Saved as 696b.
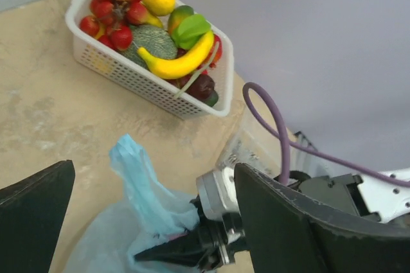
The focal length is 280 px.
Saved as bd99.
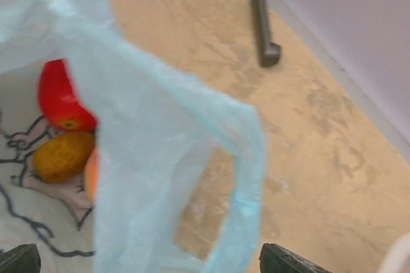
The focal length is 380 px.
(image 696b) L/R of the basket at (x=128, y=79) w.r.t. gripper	left
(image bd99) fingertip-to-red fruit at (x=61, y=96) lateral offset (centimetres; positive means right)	-9
